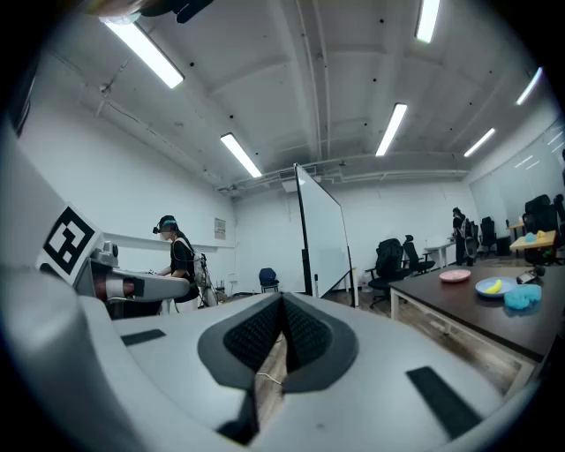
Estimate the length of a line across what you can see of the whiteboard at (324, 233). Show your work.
True span ≈ 90.2 cm
Edges: (316, 181), (333, 288)
Span in pixels = √((333 - 316)² + (288 - 181)²) = 108 px
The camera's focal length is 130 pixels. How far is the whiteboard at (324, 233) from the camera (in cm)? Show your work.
Distance = focal length × true span / span in pixels = 130 × 90.2 / 108 = 108.6 cm
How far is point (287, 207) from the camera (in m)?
3.836
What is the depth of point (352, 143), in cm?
286.9
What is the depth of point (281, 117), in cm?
205.9
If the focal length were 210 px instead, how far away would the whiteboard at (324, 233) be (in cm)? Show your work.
Distance = focal length × true span / span in pixels = 210 × 90.2 / 108 = 175.4 cm
